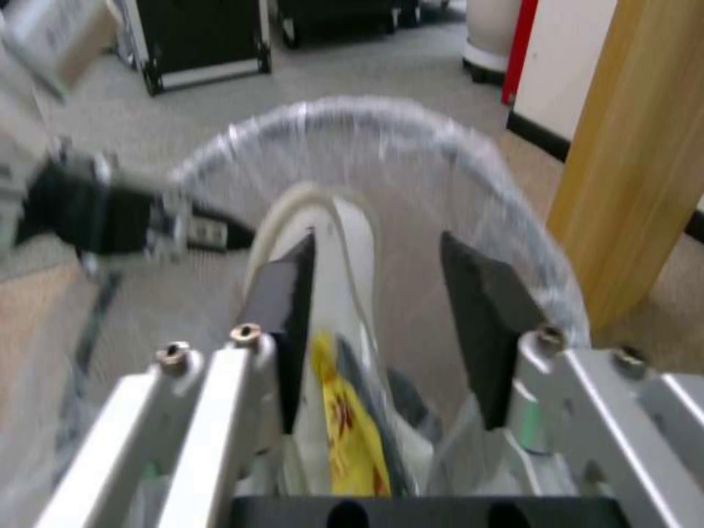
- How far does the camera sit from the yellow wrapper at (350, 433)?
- It's about 155 millimeters away.
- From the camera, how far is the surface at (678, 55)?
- Roughly 338 millimeters.
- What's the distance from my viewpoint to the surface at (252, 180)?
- The surface at (252, 180) sits about 197 millimeters away.
